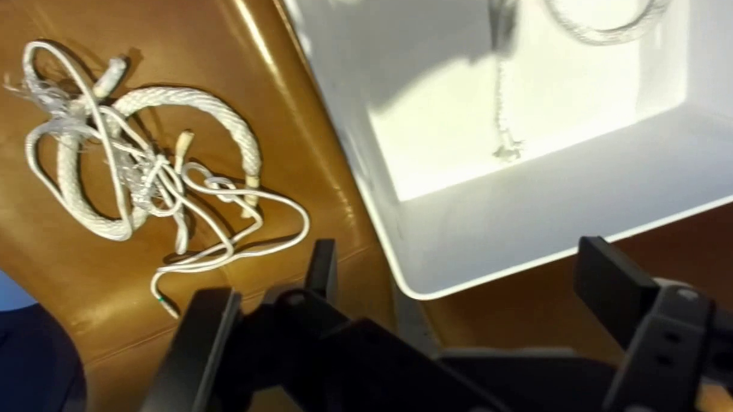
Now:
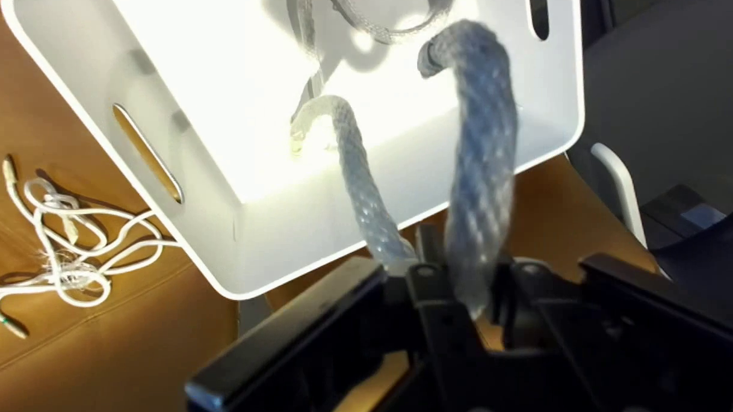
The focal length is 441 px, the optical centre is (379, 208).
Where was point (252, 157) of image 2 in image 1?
[421, 155]
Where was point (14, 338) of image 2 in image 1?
[166, 317]
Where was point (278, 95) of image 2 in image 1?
[461, 92]
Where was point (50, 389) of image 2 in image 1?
hidden
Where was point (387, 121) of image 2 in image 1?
[567, 129]
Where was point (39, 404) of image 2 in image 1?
hidden
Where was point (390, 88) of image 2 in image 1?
[577, 93]
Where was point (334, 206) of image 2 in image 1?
[513, 213]
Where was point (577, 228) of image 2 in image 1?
out of view
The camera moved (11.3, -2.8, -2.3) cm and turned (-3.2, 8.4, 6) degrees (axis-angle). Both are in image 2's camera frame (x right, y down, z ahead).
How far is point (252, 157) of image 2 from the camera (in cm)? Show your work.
Match in image 1: (421, 155)
Lens distortion: small
Without the rotation = (421, 155) rotated by (3.2, -8.4, -6) degrees = (349, 129)
Disparity in x = 349 − 252 = 97 px
Pixels from centre = 349 − 379 = -30 px
Depth = (focal length × move right − pixels from centre × move ahead) / disparity = (441 × 11.3 − (-30) × (-2.3)) / 97 = (4983.3 − 69) / 97 = 4914.3 / 97 = 50.7 cm
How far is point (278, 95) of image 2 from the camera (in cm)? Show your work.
Match in image 1: (461, 92)
Lens distortion: small
Without the rotation = (461, 92) rotated by (3.2, -8.4, -6) degrees = (383, 62)
Disparity in x = 383 − 278 = 105 px
Pixels from centre = 383 − 379 = 4 px
Depth = (focal length × move right − pixels from centre × move ahead) / disparity = (441 × 11.3 − 4 × (-2.3)) / 105 = (4983.3 − (-9.2)) / 105 = 4992.5 / 105 = 47.5 cm
